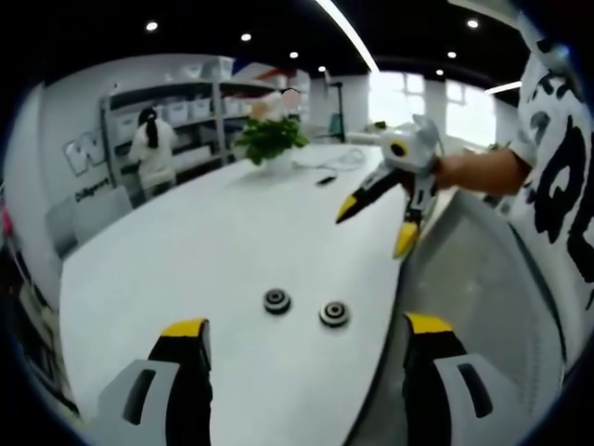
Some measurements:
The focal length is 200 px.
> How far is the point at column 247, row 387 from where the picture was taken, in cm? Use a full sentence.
Relative to the camera, the point at column 247, row 387 sits at a depth of 18.0 cm.
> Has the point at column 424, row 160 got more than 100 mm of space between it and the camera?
yes
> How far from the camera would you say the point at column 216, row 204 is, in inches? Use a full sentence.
From the viewpoint of this photo, the point at column 216, row 204 is 27.4 in away.
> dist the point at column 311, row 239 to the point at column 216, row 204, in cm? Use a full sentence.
The point at column 216, row 204 lies at a distance from the point at column 311, row 239 of about 43.5 cm.
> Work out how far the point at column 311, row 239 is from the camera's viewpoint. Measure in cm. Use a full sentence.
The point at column 311, row 239 lies at roughly 45.8 cm from the camera.
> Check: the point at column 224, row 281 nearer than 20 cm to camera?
no
